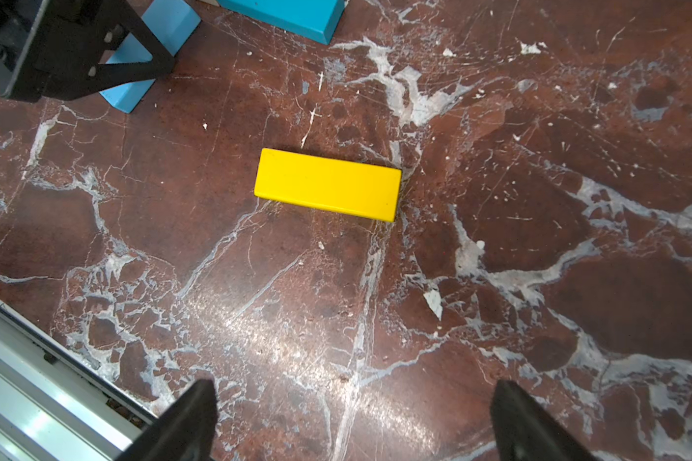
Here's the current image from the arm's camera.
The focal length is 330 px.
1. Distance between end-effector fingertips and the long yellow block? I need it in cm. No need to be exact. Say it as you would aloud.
Thirteen centimetres.
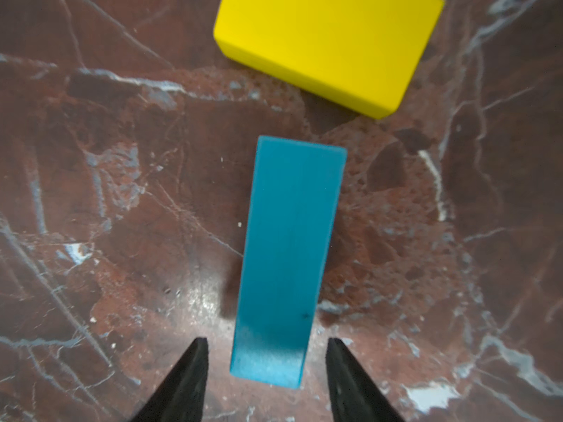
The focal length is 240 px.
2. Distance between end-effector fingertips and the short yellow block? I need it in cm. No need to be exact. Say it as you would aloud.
Ten centimetres.
